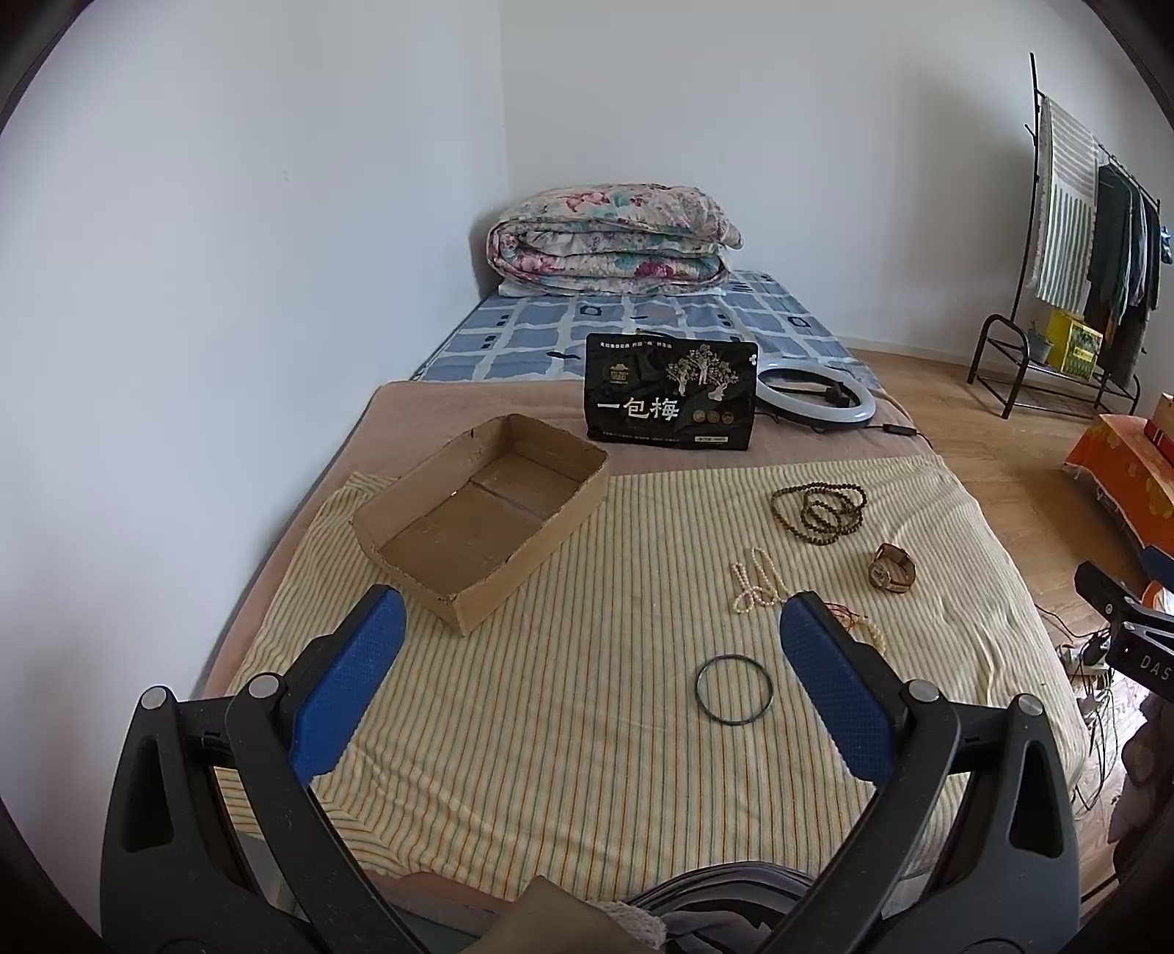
Q: If a hand at the photo's centre retreats from the brown-strap watch, does it go right or left?
A: left
Q: If someone accidentally deleted half the image and the brown-strap watch vanished, which half went, left or right?
A: right
Q: Comparing the black snack bag at [654, 389] with the brown-strap watch, is it an error to call the black snack bag at [654, 389] the smaller one?
A: yes
